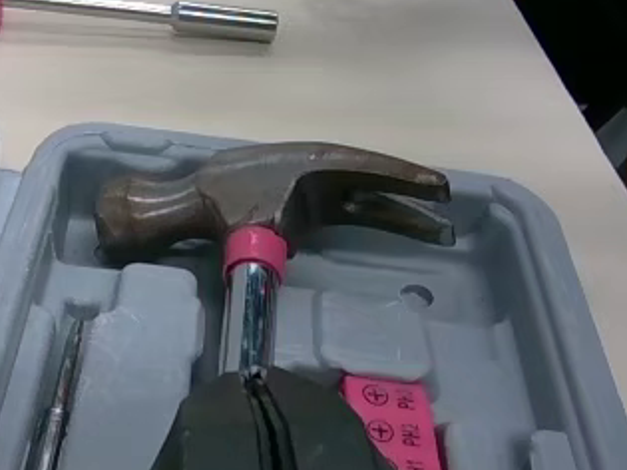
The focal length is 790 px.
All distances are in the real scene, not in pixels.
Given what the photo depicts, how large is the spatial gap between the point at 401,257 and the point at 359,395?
0.183ft

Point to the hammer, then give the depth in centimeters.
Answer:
[275,188], 16.0 centimeters

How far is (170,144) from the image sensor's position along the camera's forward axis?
17.5 cm

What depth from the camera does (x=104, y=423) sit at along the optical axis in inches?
4.75

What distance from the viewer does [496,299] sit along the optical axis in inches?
7.03

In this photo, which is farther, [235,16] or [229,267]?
[235,16]

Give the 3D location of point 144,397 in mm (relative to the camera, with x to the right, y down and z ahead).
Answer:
(-28, 27, 126)

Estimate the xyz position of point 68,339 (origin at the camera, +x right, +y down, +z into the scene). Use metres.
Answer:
(-0.046, 0.019, 0.140)

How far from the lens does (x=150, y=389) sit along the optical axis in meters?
0.13

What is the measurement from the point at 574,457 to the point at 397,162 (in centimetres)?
6.8

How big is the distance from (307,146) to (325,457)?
0.11 meters

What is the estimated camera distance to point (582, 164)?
242 mm

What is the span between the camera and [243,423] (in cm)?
7.8

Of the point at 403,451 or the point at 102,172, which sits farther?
the point at 102,172

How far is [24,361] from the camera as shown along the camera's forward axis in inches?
5.00

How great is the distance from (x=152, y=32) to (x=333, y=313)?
13.7cm

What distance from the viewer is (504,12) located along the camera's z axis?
31.3 centimetres

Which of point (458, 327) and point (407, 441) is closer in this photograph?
point (407, 441)
